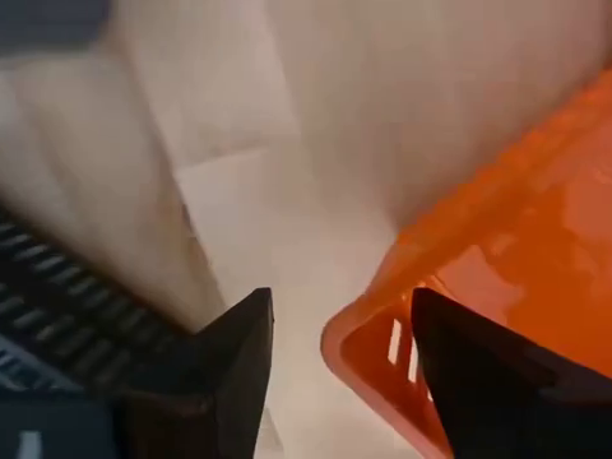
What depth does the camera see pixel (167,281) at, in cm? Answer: approximately 15.6 cm
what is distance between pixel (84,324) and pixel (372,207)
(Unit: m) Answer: approximately 0.103 m
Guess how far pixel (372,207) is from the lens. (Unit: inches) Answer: approximately 5.2 in
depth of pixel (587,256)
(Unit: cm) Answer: approximately 12.5 cm
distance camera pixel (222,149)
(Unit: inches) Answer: approximately 5.3 in
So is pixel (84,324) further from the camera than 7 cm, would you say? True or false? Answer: true
